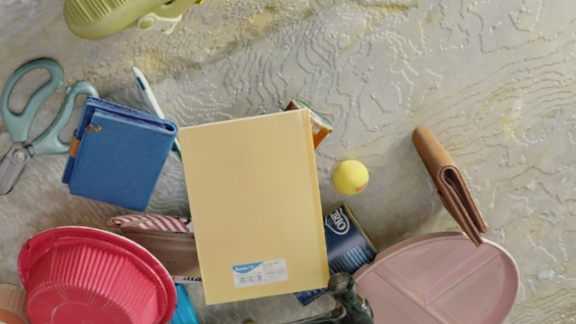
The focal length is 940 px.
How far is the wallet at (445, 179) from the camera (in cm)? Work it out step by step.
Edges: (420, 126), (480, 244)
True size ≈ 14.6 cm
Size in the image = √((480 - 420)² + (244 - 126)²) = 132 px
Distance = focal length · true size / size in the image = 940 · 14.6 / 132 = 104.0 cm
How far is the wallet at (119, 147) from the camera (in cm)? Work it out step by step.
Edges: (132, 108), (105, 203)
True size ≈ 10.9 cm
Size in the image = √((132 - 105)² + (203 - 108)²) = 99 px
Distance = focal length · true size / size in the image = 940 · 10.9 / 99 = 103.5 cm
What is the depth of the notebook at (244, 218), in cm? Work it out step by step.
Edges: (242, 118), (270, 296)
True size ≈ 20.0 cm
Size in the image = √((270 - 242)² + (296 - 118)²) = 180 px
Distance = focal length · true size / size in the image = 940 · 20.0 / 180 = 104.4 cm
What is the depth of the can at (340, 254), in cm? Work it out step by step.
Edges: (295, 295), (372, 242)
True size ≈ 11.0 cm
Size in the image = √((372 - 295)² + (295 - 242)²) = 93 px
Distance = focal length · true size / size in the image = 940 · 11.0 / 93 = 111.2 cm
